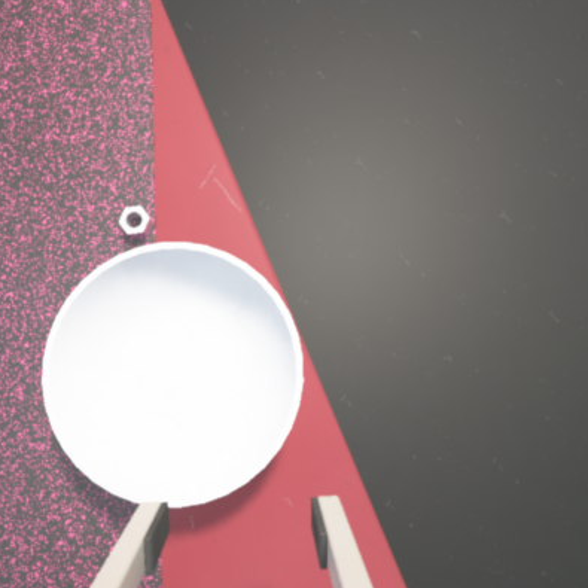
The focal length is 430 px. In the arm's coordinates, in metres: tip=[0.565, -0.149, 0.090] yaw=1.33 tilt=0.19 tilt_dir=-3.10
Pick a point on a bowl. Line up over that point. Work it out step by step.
Bowl: at (173, 374)
Going straight down, the gripper lands at: (256, 469)
Offset right in the picture ≈ -0.050 m
Offset up in the picture ≈ 0.051 m
Picture right, in the arm's axes = (cos(yaw), sin(yaw)) = (cos(1.33), sin(1.33)) = (0.238, 0.971)
Picture up, in the arm's axes = (-sin(yaw), cos(yaw)) = (-0.971, 0.238)
Move = offset right × picture right + offset up × picture up = -0.050 × (0.238, 0.971) + 0.051 × (-0.971, 0.238) = (-0.061, -0.036) m
New position = tip + move = (0.565, -0.149) + (-0.061, -0.036) = (0.504, -0.185) m
Length of the move = √((-0.061)² + (-0.036)²) = 0.071 m
Lined up before moving (within 0.02 m)? 0.071 ≥ 0.02, so no
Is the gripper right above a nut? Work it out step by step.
Nut: at (128, 219)
Going straight down, the gripper lands at: (256, 469)
Offset right in the picture ≈ -0.076 m
Offset up in the picture ≈ 0.145 m
Picture right, in the arm's axes = (cos(yaw), sin(yaw)) = (cos(1.33), sin(1.33)) = (0.238, 0.971)
Picture up, in the arm's axes = (-sin(yaw), cos(yaw)) = (-0.971, 0.238)
Move = offset right × picture right + offset up × picture up = -0.076 × (0.238, 0.971) + 0.145 × (-0.971, 0.238) = (-0.159, -0.039) m
New position = tip + move = (0.565, -0.149) + (-0.159, -0.039) = (0.406, -0.188) m
Length of the move = √((-0.159)² + (-0.039)²) = 0.164 m
Lined up (within 0.02 m)? 0.164 ≥ 0.02, so no
